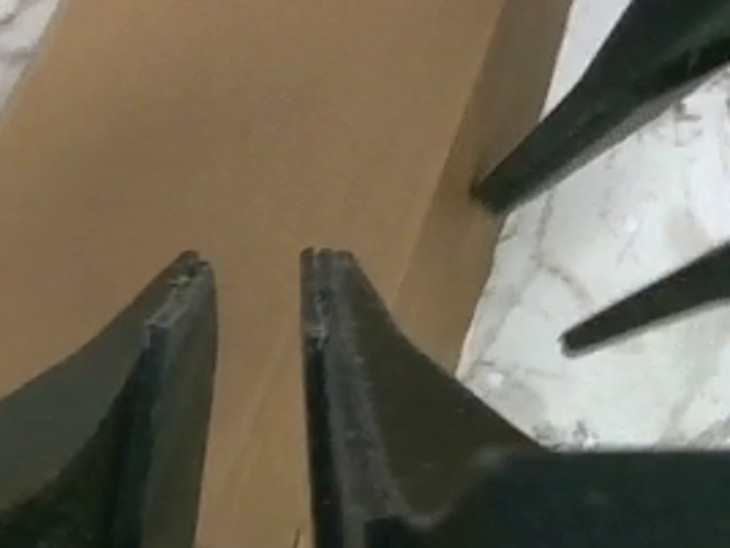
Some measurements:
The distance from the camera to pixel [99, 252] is 216 millimetres.
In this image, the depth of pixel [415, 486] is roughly 72 millimetres.
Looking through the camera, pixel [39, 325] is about 211 millimetres away.
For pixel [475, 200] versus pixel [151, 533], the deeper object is pixel [475, 200].
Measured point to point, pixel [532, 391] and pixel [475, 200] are 138 millimetres apart.
